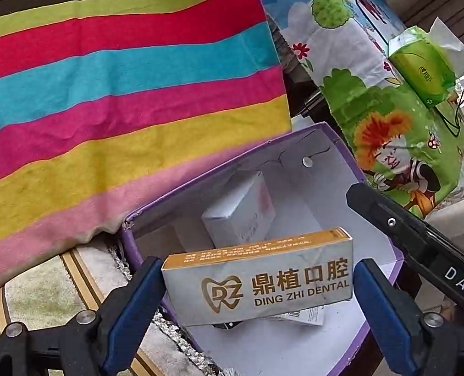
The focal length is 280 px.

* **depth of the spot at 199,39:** 32.6 centimetres
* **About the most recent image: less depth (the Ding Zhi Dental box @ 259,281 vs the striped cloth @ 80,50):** the Ding Zhi Dental box
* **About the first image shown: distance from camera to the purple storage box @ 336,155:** 37.9 centimetres
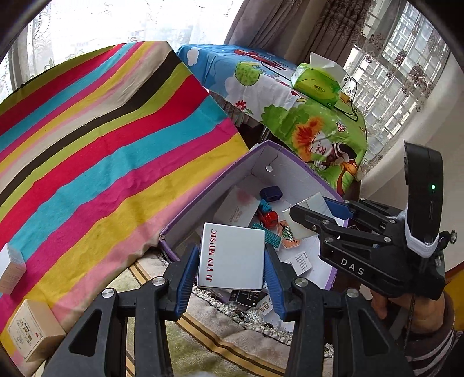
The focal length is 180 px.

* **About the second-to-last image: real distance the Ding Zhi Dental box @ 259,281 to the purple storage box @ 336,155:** 31.6 centimetres
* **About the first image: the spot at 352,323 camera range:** 30.3 centimetres
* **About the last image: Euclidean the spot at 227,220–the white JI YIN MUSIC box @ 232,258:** 22.3 centimetres
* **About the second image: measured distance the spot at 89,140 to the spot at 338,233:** 41.6 centimetres
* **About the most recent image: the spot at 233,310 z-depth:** 15.7 centimetres
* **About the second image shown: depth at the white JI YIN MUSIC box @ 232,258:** 10.3 centimetres
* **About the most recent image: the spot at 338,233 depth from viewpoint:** 12.5 centimetres
